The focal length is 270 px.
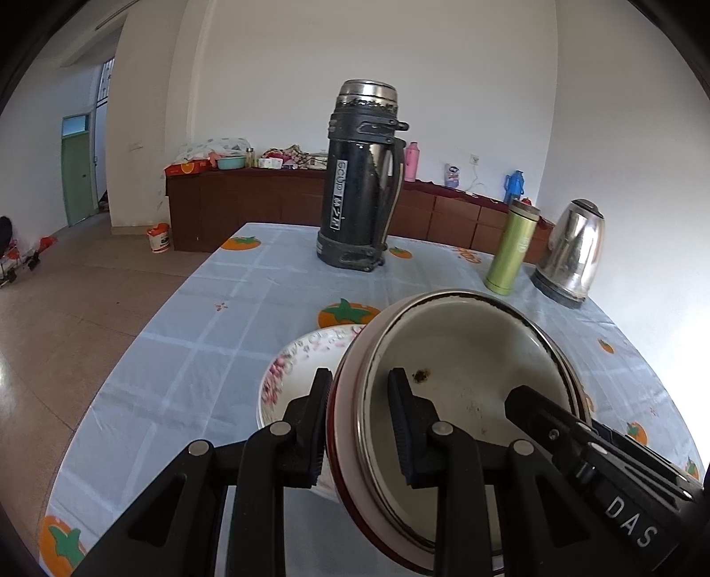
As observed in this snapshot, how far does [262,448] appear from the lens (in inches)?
2.60

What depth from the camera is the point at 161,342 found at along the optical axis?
0.876ft

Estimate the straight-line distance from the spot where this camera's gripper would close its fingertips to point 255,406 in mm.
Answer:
148

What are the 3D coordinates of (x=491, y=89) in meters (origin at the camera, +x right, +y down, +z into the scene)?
(1.222, -1.985, 1.691)

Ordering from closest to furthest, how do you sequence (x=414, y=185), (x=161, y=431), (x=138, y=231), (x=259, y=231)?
(x=161, y=431) < (x=259, y=231) < (x=414, y=185) < (x=138, y=231)

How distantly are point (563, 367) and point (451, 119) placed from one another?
8.470ft

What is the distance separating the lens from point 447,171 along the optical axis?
216.7cm

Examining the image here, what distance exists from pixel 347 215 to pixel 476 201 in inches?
80.50

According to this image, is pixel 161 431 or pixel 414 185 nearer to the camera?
pixel 161 431

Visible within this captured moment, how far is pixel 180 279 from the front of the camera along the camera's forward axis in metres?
1.865

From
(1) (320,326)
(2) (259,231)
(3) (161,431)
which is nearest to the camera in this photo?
(3) (161,431)

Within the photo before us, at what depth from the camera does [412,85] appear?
1.771 metres

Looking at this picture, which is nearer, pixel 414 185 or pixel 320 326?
pixel 320 326

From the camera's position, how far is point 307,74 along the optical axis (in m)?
1.735

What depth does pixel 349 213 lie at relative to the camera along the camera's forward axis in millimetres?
429

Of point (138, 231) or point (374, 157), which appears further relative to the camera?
point (138, 231)

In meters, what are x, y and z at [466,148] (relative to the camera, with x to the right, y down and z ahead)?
(0.988, -1.436, 2.045)

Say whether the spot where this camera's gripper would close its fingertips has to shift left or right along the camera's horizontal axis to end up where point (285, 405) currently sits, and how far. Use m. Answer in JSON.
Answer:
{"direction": "left", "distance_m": 0.059}

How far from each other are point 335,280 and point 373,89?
322 mm

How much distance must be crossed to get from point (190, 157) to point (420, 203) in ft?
6.721

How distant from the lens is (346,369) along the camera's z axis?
0.091m

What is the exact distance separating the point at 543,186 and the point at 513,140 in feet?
1.809

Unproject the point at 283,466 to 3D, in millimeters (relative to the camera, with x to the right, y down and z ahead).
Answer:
(-21, 45, 65)

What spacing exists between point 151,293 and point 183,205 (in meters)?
0.899

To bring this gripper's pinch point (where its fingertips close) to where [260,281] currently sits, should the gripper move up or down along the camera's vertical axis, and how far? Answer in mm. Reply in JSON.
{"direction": "up", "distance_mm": 74}

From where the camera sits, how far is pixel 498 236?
6.880 feet

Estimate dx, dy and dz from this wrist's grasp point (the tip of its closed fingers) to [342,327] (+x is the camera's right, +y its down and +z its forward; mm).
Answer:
(-15, -13, 139)
